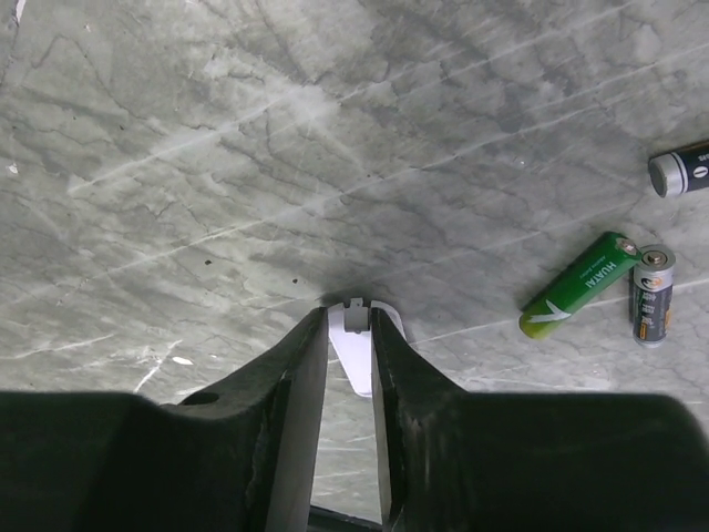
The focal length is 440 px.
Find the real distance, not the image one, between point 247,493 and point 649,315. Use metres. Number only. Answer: 0.129
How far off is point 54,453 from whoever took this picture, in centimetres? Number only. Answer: 3.1
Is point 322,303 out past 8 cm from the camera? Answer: Yep.
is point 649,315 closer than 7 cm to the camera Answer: Nope.
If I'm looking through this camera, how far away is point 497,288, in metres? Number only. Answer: 0.141
